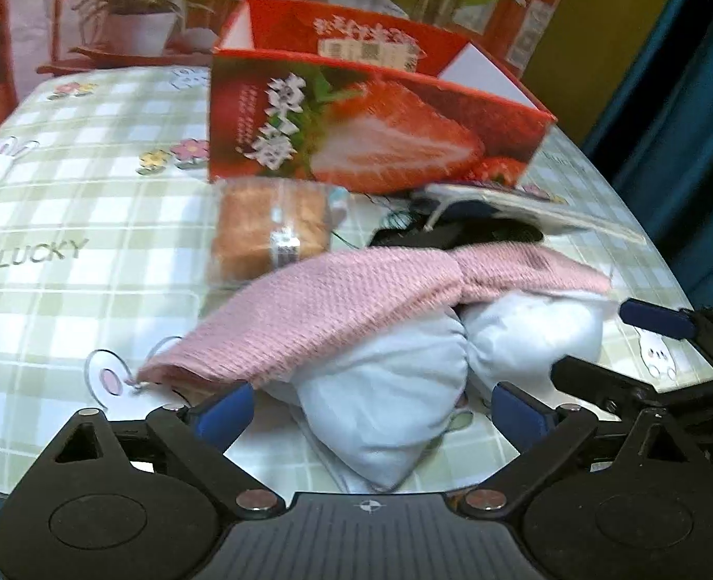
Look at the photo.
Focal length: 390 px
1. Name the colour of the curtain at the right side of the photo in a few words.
Dark blue.
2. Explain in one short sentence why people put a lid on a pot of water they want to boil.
A lid traps heat, so the water boils faster.
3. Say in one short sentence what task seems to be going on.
The gripper seems to be reaching for the cloth and white bundles on the table.
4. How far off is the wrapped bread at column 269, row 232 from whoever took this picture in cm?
That's 22.8 cm.
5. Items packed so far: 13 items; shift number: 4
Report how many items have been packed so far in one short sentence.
So far, 13 items have been packed.
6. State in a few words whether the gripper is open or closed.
It is open.
